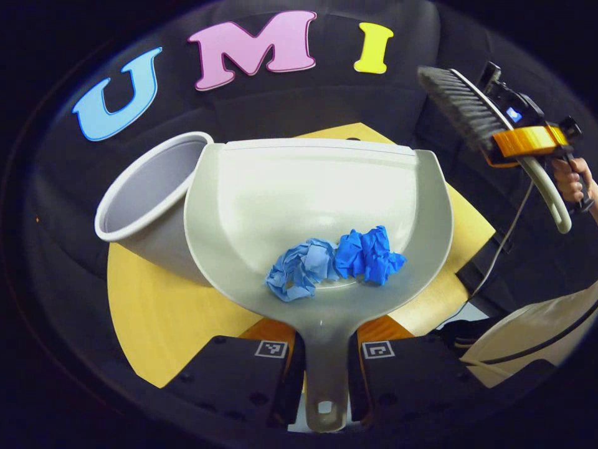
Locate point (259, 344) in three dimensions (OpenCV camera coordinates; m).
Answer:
(-0.020, 0.062, 0.075)

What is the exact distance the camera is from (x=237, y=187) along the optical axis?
0.497 ft

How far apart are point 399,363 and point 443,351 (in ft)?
0.073

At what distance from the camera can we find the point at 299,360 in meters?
0.074

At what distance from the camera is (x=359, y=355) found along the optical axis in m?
0.067

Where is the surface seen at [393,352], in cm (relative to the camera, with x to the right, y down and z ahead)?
(3.8, 6.3, 6.2)

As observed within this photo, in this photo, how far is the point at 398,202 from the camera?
0.148 meters

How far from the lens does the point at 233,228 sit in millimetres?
147

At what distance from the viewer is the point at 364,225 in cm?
14.7

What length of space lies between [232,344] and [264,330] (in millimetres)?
31

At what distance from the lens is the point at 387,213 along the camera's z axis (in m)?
0.148

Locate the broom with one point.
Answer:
(462, 106)

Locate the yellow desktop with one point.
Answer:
[163,312]

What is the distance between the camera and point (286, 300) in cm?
12.2

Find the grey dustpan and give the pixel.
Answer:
(313, 187)

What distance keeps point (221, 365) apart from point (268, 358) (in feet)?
0.068

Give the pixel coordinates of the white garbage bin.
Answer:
(144, 199)

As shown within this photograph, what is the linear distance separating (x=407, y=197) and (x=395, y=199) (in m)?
0.012
